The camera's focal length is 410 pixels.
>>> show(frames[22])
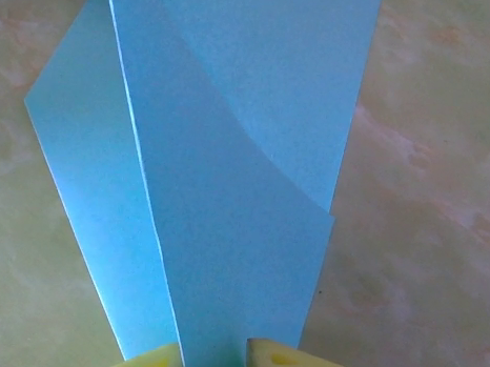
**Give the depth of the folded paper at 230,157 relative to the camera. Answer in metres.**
0.10 m

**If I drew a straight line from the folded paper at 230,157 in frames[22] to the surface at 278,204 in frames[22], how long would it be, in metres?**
0.02 m

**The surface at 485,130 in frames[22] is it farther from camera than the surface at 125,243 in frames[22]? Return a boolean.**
True

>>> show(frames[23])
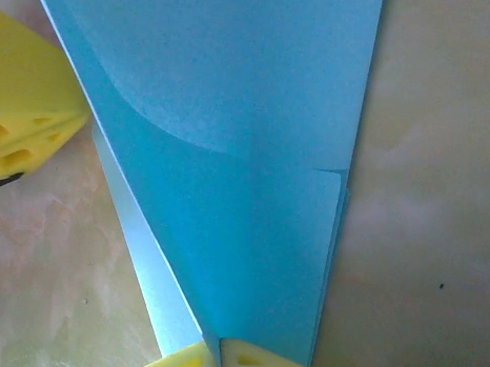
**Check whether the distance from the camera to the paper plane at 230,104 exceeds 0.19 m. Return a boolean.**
False

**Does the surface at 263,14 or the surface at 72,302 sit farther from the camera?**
The surface at 72,302

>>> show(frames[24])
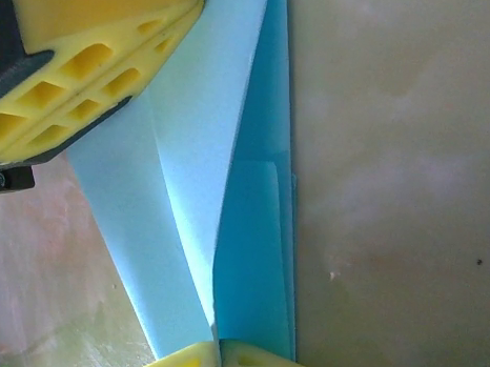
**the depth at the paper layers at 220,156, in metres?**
0.09 m

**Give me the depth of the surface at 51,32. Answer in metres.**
0.06 m

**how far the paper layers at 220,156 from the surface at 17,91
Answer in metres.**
0.04 m

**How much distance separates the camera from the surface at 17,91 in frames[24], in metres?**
0.07 m

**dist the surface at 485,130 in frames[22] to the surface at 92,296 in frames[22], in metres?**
0.15 m

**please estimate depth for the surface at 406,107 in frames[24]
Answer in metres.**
0.06 m

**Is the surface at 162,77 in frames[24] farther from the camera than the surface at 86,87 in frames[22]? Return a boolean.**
False

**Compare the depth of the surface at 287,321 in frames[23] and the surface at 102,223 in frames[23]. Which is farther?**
The surface at 102,223 in frames[23]

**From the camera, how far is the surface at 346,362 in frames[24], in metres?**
0.08 m

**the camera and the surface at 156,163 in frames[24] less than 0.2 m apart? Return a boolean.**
True

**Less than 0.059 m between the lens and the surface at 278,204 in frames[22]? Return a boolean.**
False

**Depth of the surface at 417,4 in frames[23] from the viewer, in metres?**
0.08 m

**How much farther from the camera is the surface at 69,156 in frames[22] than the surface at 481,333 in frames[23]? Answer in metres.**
0.05 m

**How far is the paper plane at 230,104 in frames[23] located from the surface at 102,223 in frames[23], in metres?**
0.06 m

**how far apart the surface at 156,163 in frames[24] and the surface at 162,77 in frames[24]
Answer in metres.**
0.02 m

